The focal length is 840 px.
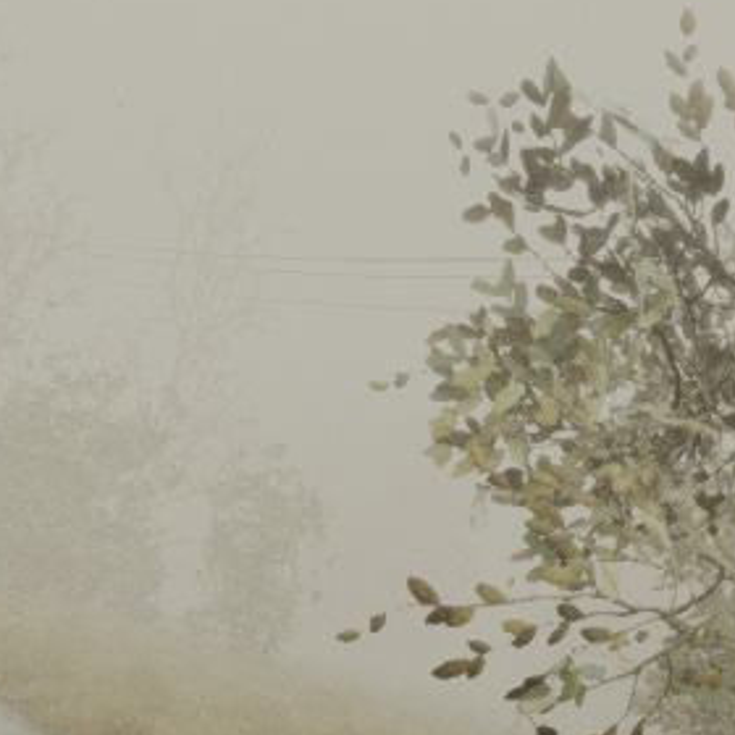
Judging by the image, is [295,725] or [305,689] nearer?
[295,725]

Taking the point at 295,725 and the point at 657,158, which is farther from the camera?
the point at 295,725

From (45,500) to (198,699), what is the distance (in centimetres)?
840

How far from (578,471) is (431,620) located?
98cm

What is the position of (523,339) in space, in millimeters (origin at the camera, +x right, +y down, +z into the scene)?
(809, -111, 4340)

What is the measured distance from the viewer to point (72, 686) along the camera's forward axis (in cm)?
923

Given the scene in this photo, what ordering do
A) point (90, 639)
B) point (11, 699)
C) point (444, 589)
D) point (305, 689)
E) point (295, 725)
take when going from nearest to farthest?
point (11, 699) → point (295, 725) → point (90, 639) → point (305, 689) → point (444, 589)

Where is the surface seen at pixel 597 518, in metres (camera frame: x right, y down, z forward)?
(1.02, 0.68, 3.59)

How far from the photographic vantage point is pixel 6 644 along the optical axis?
1014cm

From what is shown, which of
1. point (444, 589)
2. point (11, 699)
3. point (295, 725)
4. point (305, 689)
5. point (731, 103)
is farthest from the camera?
point (444, 589)

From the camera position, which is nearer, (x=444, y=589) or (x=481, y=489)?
(x=481, y=489)

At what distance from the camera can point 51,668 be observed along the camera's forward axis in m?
9.40

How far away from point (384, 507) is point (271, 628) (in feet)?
98.9

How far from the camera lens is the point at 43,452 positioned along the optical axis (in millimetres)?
17741

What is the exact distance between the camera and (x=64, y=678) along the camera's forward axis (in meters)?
9.48

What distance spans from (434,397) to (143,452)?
16398 millimetres

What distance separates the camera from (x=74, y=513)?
63.0ft

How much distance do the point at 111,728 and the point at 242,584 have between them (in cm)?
1202

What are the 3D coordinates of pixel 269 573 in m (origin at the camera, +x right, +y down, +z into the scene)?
(-2.41, 5.21, 20.67)

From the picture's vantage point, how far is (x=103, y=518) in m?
20.4
